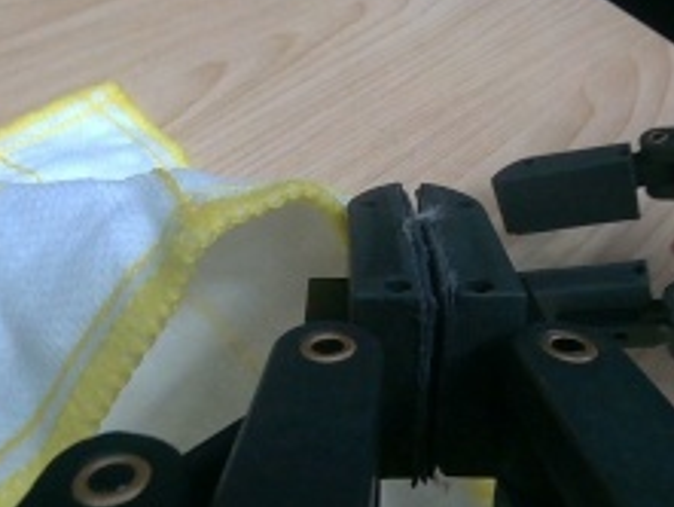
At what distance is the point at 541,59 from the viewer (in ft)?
1.00

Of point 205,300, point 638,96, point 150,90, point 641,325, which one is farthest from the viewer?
point 638,96

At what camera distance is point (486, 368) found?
8.0 cm

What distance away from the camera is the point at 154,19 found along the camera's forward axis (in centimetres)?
25.5

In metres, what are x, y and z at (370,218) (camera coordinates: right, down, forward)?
(0.005, -0.005, 0.098)

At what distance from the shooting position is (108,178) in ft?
0.65

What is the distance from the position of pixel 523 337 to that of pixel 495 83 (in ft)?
0.75

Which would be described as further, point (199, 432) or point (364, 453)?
point (199, 432)

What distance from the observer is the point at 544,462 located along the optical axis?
2.58 inches

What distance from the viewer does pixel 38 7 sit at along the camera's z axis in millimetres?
244

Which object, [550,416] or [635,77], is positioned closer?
[550,416]

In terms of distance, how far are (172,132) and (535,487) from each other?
180 mm

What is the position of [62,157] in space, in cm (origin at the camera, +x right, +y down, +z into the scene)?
(-8.3, -2.9, 19.9)

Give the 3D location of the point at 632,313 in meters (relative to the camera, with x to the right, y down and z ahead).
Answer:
(0.070, 0.014, 0.157)

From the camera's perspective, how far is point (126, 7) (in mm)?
256

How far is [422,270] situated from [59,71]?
0.617 ft

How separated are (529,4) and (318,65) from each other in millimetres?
138

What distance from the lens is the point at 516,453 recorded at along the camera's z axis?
0.253 feet

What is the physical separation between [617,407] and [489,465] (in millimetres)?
24

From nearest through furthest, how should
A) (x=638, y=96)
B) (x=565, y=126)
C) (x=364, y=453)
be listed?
(x=364, y=453) < (x=565, y=126) < (x=638, y=96)

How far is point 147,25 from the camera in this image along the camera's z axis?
25.2cm

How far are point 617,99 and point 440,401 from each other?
26.4 cm

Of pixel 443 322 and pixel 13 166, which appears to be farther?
pixel 13 166
